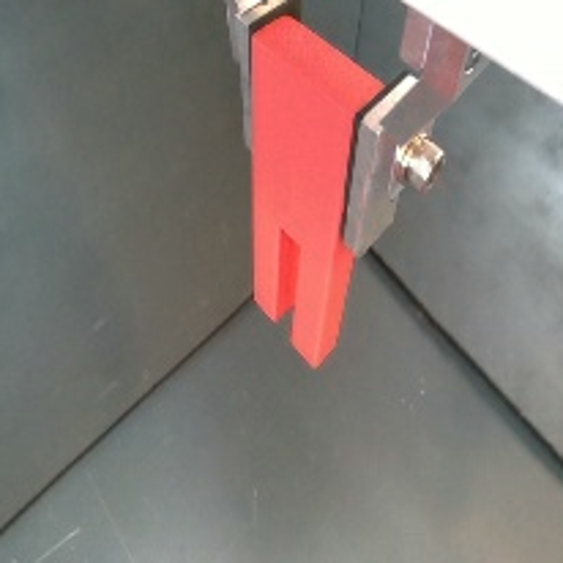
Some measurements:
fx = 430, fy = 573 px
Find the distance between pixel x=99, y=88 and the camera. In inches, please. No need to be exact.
10in
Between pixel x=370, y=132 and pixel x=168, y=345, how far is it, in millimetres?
236mm
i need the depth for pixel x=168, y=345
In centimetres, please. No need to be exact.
31cm
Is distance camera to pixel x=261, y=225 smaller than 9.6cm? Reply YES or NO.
NO
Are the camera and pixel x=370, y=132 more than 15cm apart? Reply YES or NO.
NO
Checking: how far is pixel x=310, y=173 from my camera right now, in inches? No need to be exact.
5in
